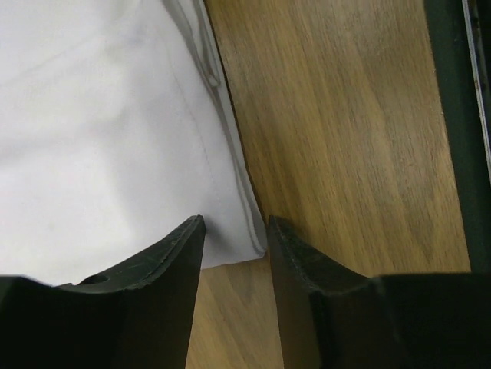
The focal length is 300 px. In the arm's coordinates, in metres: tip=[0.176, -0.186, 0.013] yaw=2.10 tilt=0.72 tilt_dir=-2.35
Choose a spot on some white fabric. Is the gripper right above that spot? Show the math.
White fabric: at (118, 150)
Going straight down, the gripper lands at: (237, 219)
Error right in the picture ≈ -0.063 m
Error up in the picture ≈ 0.035 m
Picture right, in the arm's axes = (cos(yaw), sin(yaw)) = (cos(2.10), sin(2.10)) = (-0.505, 0.863)
Picture up, in the arm's axes = (-sin(yaw), cos(yaw)) = (-0.863, -0.505)
Move = error right · picture right + error up · picture up = -0.063 · (-0.505, 0.863) + 0.035 · (-0.863, -0.505) = (0.002, -0.072) m
New position = tip + move = (0.176, -0.186) + (0.002, -0.072) = (0.178, -0.258) m
Length of the move = √(0.002² + (-0.072)²) = 0.072 m
Lined up (within 0.02 m)? 0.072 ≥ 0.02, so no
